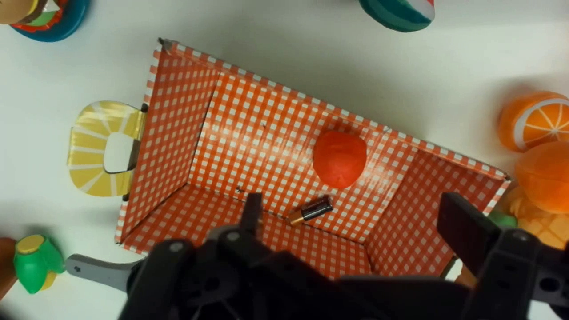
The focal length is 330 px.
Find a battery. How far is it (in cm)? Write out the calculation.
Location: (311, 210)
Endpoints: (288, 220), (330, 201)
Span in the image = sqrt((330 - 288)^2 + (220 - 201)^2) = 46 px
Real span: about 5.2 cm
Depth = focal length * real span / span in the image = 330 * 5.2 / 46 = 37.3 cm
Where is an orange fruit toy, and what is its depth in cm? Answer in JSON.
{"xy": [340, 159], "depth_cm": 28.8}
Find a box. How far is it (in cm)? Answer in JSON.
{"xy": [242, 120], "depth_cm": 32.5}
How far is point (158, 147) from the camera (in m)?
0.27
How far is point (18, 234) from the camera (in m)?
0.42
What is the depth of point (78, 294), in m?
0.45
